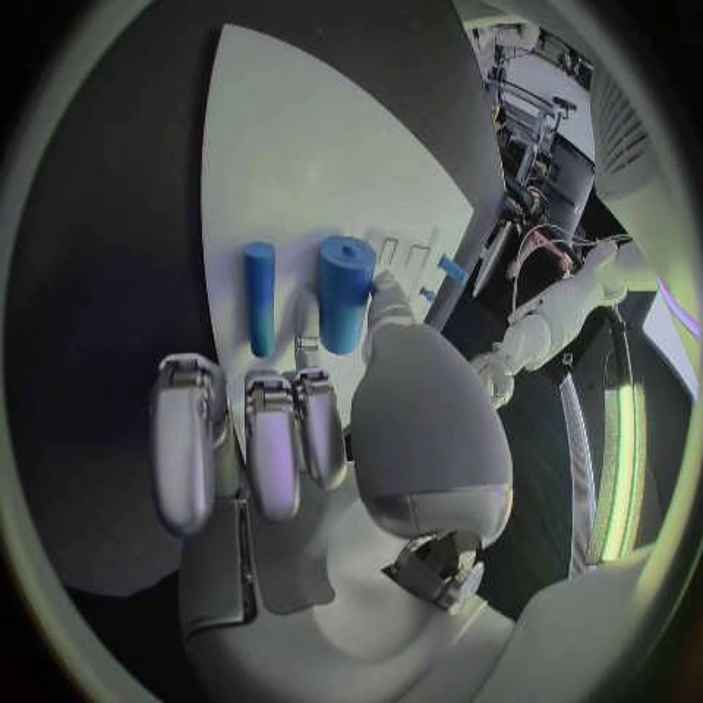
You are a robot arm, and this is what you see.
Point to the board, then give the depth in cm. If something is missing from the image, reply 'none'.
(315, 161), 8 centimeters
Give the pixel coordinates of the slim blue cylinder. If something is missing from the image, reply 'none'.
(259, 296)
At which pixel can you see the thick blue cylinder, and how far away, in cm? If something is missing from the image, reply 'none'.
(344, 293), 11 centimeters
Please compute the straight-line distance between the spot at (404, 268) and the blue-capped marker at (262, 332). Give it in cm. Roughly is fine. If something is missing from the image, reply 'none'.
none
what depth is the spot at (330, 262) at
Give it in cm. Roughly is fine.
About 10 centimeters.
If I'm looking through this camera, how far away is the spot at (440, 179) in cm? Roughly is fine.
About 16 centimeters.
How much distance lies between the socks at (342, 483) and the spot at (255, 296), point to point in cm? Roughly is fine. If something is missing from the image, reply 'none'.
none
